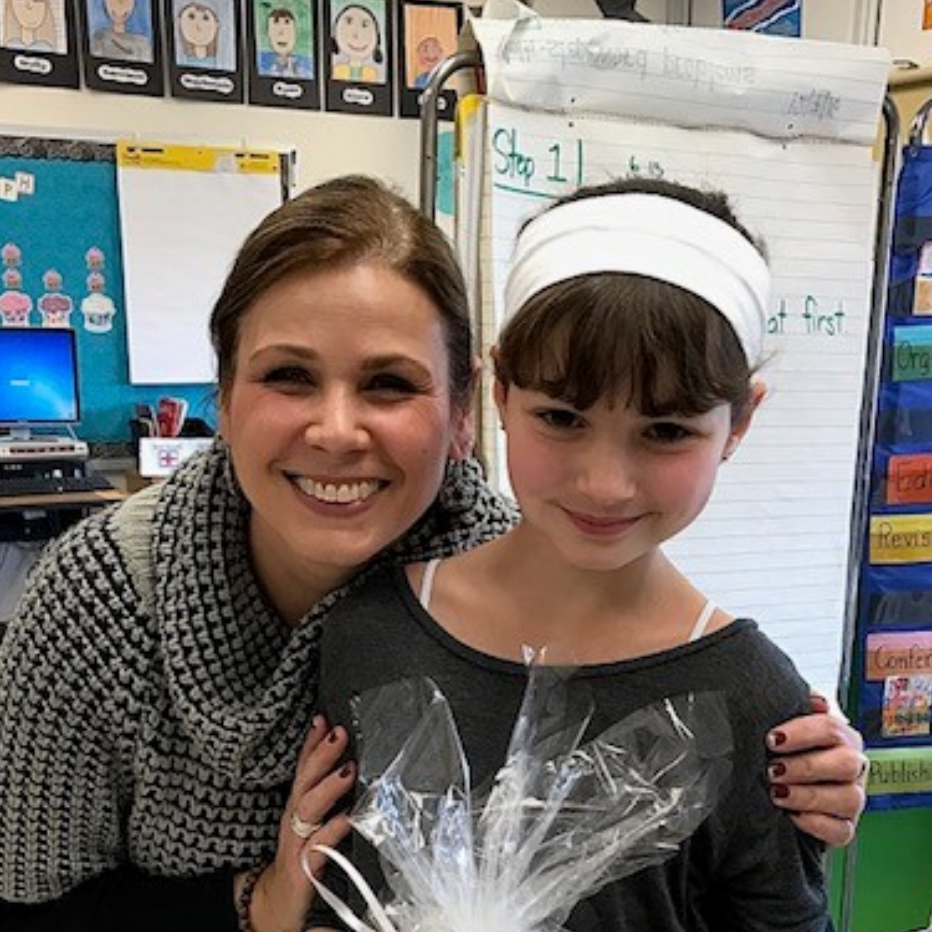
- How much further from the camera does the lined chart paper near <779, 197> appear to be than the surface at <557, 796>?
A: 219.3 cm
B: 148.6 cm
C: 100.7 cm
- C
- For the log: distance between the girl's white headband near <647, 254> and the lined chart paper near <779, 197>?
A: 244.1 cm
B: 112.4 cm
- B
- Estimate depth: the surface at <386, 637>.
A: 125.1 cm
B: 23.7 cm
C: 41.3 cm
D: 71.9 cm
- A
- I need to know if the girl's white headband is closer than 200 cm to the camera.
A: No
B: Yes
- B
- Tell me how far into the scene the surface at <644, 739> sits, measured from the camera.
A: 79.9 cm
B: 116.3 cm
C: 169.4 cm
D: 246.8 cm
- B
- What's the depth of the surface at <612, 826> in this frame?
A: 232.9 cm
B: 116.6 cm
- B
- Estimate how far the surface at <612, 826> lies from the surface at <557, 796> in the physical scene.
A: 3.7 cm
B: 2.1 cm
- A
